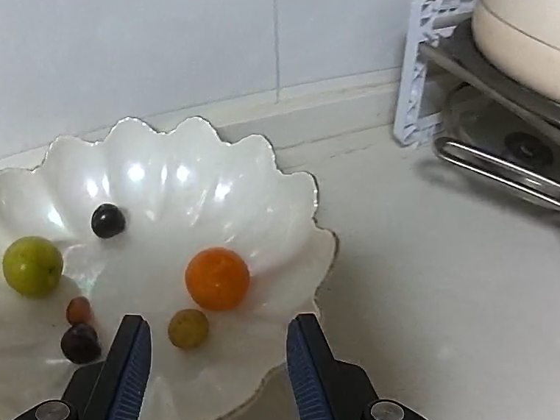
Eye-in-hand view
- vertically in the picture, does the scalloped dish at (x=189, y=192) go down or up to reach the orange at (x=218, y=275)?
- Down
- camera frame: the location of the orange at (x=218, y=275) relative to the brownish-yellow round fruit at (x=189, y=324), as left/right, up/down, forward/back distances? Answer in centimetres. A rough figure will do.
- Right by 2 centimeters, up by 3 centimeters and forward by 1 centimeter
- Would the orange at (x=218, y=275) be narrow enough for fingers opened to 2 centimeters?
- No
